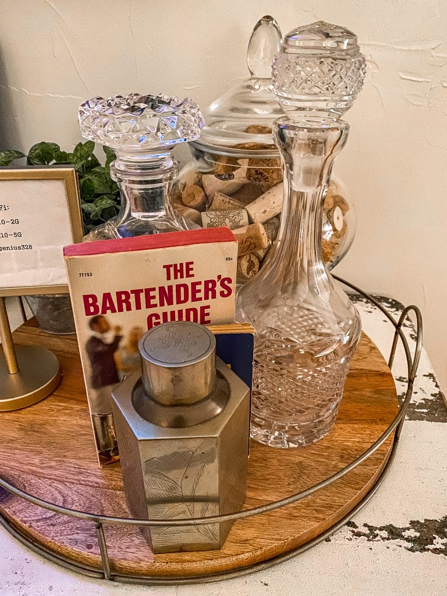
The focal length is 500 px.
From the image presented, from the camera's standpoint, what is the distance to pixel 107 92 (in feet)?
2.08

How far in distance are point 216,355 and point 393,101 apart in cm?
42

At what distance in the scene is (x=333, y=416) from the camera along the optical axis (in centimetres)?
47

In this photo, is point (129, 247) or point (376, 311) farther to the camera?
point (376, 311)

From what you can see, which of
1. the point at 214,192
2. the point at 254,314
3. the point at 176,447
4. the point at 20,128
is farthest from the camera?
the point at 20,128

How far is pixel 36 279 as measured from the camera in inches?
18.3

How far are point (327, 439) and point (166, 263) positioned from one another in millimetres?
233

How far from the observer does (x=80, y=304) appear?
36 centimetres

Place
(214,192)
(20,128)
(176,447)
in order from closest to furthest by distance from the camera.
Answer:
1. (176,447)
2. (214,192)
3. (20,128)

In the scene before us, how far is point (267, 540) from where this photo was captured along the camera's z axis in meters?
0.38

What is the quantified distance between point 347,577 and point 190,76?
558mm

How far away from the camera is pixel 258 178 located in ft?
1.76

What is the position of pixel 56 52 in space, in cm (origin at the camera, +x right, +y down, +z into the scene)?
(-20, -30, 61)

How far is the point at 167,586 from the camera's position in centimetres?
37

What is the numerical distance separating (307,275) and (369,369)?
6.8 inches

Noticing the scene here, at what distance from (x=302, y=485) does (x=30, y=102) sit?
56cm

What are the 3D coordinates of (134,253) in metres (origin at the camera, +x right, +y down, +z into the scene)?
(-0.06, -0.03, 0.36)

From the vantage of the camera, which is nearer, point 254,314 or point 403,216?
point 254,314

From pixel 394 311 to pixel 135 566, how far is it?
497 millimetres

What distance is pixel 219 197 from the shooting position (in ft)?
1.81

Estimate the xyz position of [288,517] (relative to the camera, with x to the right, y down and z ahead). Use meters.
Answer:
(0.05, 0.17, 0.40)

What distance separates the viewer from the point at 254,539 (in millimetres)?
380
